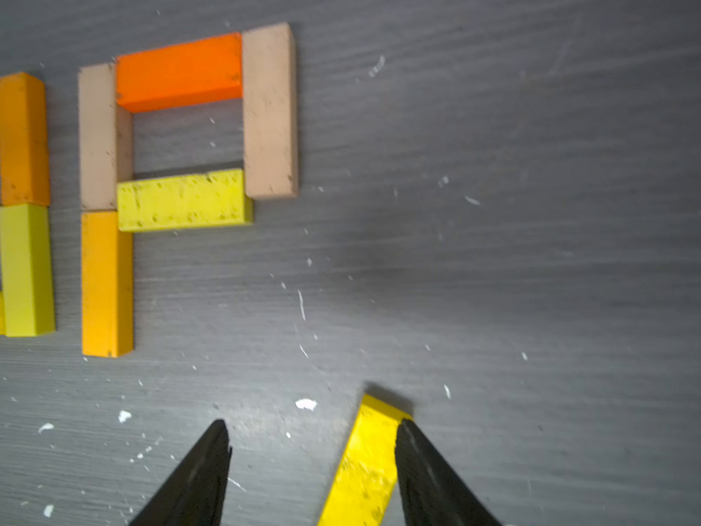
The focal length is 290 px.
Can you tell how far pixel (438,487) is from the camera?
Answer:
~68 mm
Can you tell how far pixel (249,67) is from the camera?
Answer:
~170 mm
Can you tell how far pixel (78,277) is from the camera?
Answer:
~202 mm
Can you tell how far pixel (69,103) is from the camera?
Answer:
~202 mm
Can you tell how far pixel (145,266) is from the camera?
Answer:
~194 mm
